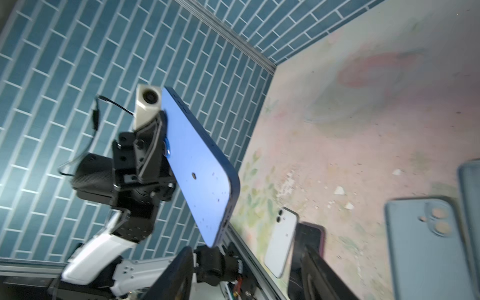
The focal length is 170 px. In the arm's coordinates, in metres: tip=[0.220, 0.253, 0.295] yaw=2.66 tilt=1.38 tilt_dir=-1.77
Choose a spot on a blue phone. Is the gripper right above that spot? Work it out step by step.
Blue phone: pixel (205, 174)
Spot straight below the gripper: (431, 292)
Offset right in the picture ≈ 0.000 m
Offset up in the picture ≈ 0.041 m
Picture right, in the arm's axes = (cos(yaw), sin(yaw)) = (cos(2.66), sin(2.66)) = (-0.886, 0.463)
Picture up, in the arm's axes = (-sin(yaw), cos(yaw)) = (-0.463, -0.886)
Move = offset right × picture right + offset up × picture up = 0.000 × (-0.886, 0.463) + 0.041 × (-0.463, -0.886) = (-0.019, -0.036) m
New position = tip + move = (0.220, 0.253) + (-0.019, -0.036) = (0.201, 0.217) m
Length of the move = √((-0.019)² + (-0.036)²) = 0.041 m
Lined up (within 0.02 m)? 0.041 ≥ 0.02, so no
